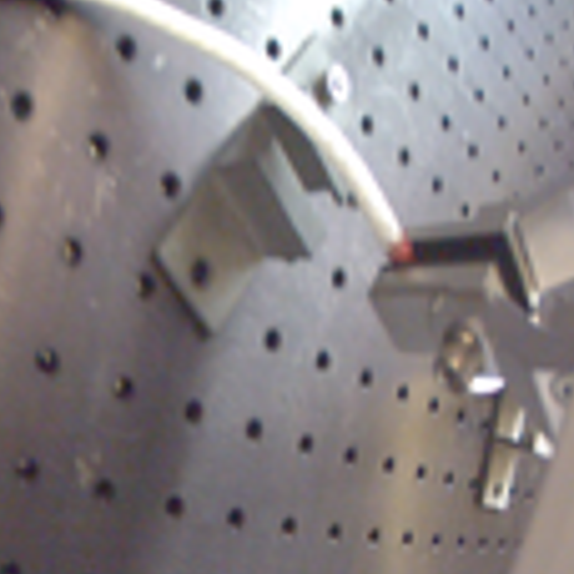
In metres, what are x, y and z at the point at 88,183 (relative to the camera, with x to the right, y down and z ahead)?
(-0.058, -0.023, 0.148)

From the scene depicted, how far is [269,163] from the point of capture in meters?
0.152

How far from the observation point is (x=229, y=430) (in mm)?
180

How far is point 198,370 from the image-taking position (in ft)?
0.565

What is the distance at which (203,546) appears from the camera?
175 millimetres

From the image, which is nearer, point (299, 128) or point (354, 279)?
point (299, 128)

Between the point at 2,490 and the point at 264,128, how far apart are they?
11.4 cm

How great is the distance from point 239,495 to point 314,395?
4.2 centimetres

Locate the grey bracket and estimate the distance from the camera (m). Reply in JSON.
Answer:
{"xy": [244, 219], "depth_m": 0.175}

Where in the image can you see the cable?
(264, 78)

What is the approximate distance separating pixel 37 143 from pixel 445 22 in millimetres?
198

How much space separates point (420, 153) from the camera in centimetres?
23.5

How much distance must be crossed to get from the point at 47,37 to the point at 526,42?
11.00 inches

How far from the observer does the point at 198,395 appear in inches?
6.79

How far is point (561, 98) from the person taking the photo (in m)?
0.331

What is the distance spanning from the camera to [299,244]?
162mm

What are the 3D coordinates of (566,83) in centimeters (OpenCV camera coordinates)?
(20.2, -11.0, 33.6)

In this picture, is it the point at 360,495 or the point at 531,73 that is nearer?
the point at 360,495

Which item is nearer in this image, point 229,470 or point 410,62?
point 229,470
